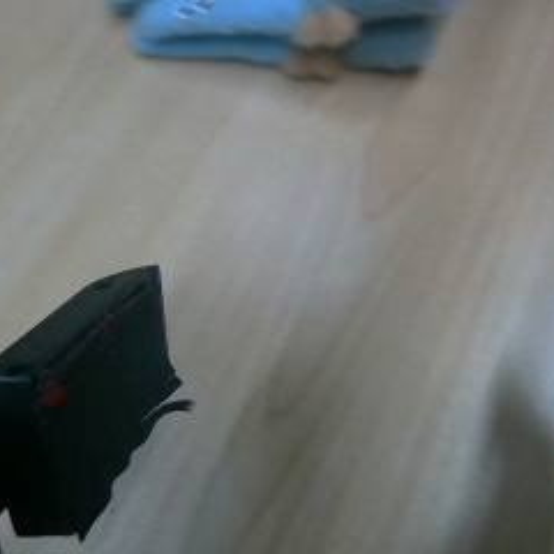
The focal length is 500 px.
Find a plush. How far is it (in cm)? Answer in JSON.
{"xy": [312, 38], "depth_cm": 15.2}
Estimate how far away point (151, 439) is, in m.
0.116
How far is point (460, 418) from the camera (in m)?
0.113
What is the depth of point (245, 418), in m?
0.117
